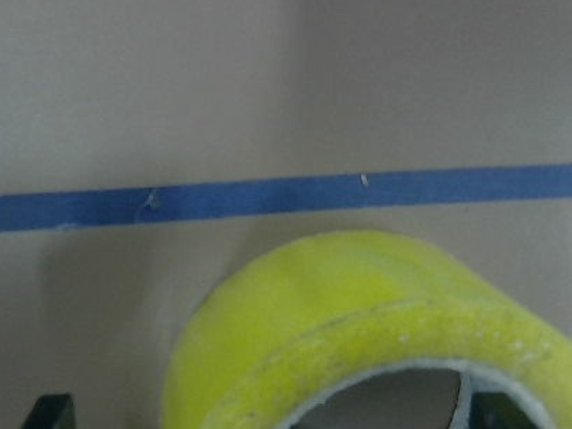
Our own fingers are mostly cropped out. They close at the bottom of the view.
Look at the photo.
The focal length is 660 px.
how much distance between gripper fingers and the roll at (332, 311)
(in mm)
31 millimeters.
